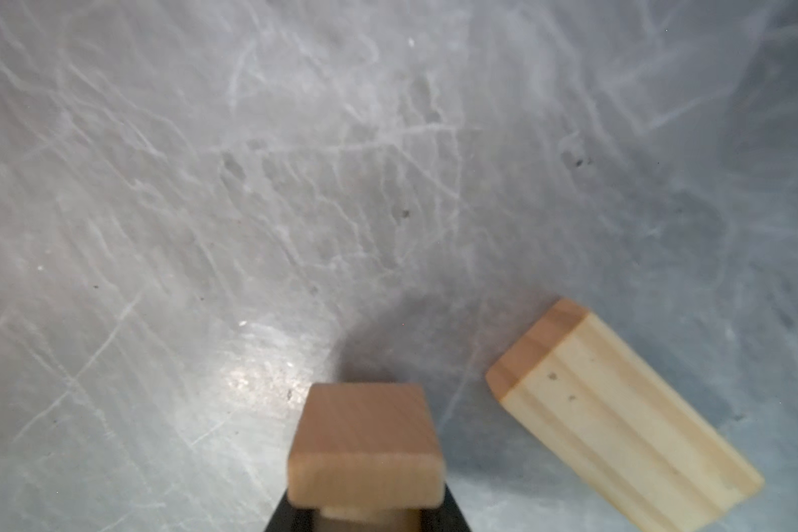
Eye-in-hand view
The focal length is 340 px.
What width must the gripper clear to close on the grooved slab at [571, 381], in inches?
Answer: 1.1
